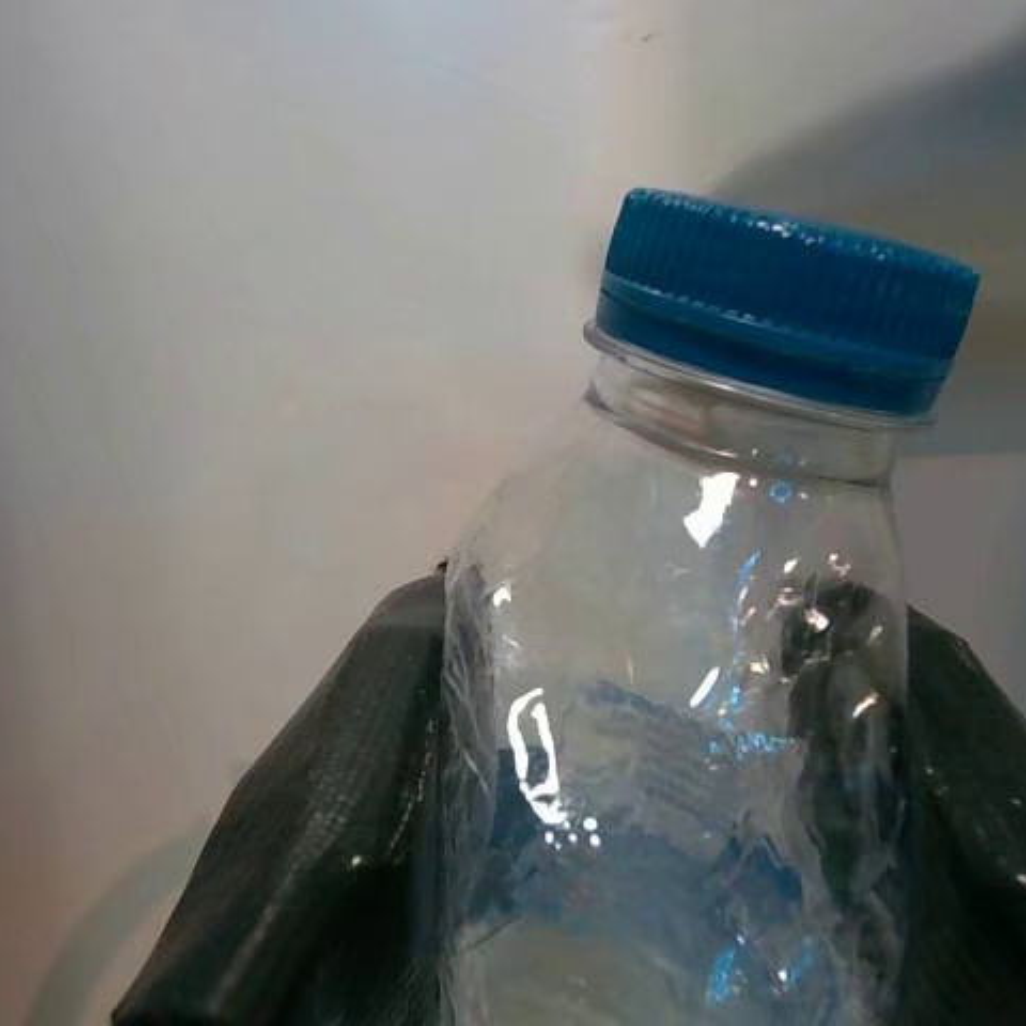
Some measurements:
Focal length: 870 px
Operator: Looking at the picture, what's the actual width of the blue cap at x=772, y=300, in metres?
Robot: ~0.012 m
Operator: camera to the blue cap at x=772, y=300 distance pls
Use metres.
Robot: ~0.066 m
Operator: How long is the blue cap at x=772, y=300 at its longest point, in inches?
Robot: ~1.1 in
